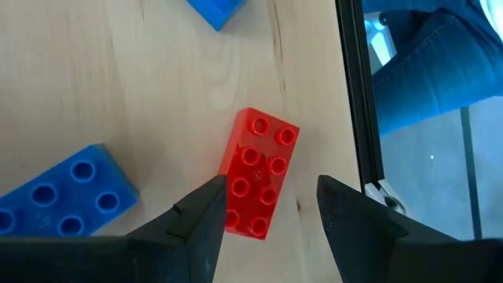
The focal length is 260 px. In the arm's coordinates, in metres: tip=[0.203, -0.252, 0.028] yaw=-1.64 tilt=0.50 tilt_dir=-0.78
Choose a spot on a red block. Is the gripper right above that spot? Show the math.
Red block: at (259, 173)
Going straight down, the gripper lands at: (258, 182)
Offset right in the image ≈ 0.001 m
Offset up in the image ≈ 0.004 m
Image right, in the arm's axes = (cos(yaw), sin(yaw)) = (cos(-1.64), sin(-1.64)) = (-0.069, -0.998)
Image up, in the arm's axes = (-sin(yaw), cos(yaw)) = (0.998, -0.069)
Move = offset right × image right + offset up × image up = 0.001 × (-0.069, -0.998) + 0.004 × (0.998, -0.069) = (0.004, -0.001) m
New position = tip + move = (0.203, -0.252) + (0.004, -0.001) = (0.207, -0.253) m
Distance to move = √(0.004² + (-0.001)²) = 0.004 m
Lined up (within 0.02 m)? 0.004 < 0.02, so yes
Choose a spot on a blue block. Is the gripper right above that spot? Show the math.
Blue block: at (60, 196)
Going straight down, the gripper lands at: (258, 182)
Offset right in the image ≈ -0.084 m
Offset up in the image ≈ -0.002 m
Image right, in the arm's axes = (cos(yaw), sin(yaw)) = (cos(-1.64), sin(-1.64)) = (-0.069, -0.998)
Image up, in the arm's axes = (-sin(yaw), cos(yaw)) = (0.998, -0.069)
Move = offset right × image right + offset up × image up = -0.084 × (-0.069, -0.998) + (-0.002) × (0.998, -0.069) = (0.004, 0.084) m
New position = tip + move = (0.203, -0.252) + (0.004, 0.084) = (0.207, -0.168) m
Distance to move = √(0.004² + 0.084²) = 0.084 m
Lined up (within 0.02 m)? 0.084 ≥ 0.02, so no
